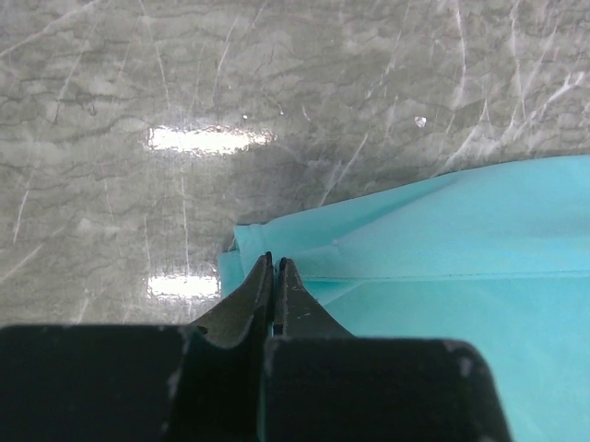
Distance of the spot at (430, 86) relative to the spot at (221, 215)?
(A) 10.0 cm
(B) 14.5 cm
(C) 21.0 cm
B
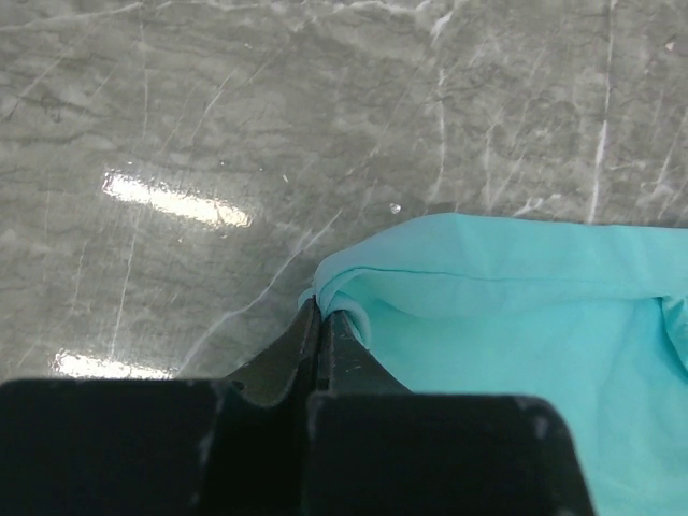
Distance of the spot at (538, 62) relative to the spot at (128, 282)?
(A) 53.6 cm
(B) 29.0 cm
B
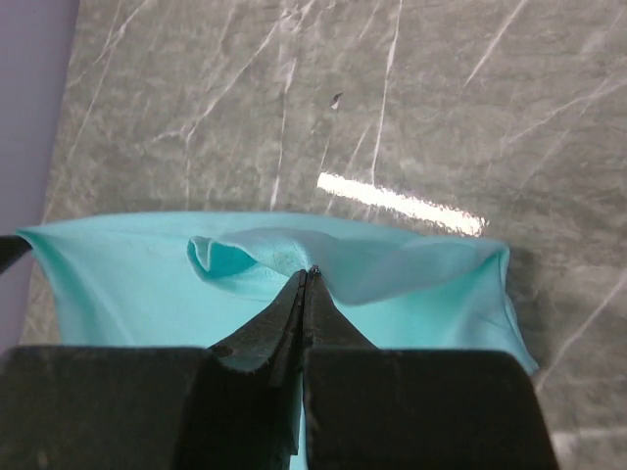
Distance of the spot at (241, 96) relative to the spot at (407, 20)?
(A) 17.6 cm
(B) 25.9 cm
A
